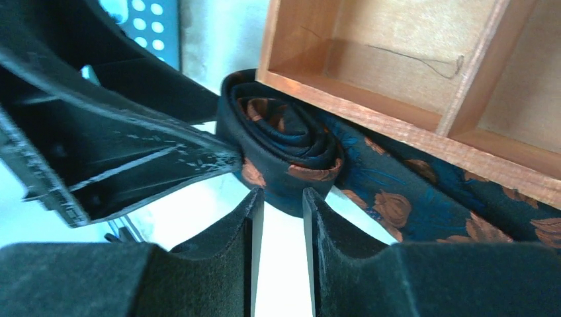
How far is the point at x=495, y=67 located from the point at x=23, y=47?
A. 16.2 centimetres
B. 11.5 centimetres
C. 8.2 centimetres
A
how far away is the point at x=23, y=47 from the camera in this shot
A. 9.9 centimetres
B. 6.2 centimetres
A
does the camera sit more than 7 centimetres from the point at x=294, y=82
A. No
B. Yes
B
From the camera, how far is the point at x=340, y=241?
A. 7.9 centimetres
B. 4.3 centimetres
A
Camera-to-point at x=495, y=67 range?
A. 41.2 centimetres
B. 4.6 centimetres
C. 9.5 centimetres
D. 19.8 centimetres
C
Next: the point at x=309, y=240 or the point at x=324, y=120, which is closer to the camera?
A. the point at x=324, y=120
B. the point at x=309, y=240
B
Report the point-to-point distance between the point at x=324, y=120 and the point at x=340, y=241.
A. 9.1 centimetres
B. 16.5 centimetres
A
